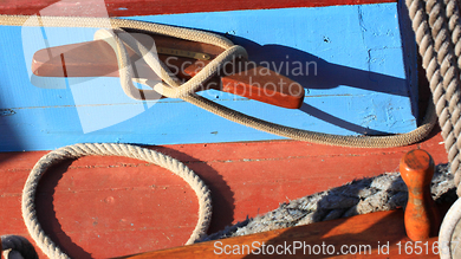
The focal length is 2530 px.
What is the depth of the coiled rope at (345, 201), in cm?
259.1
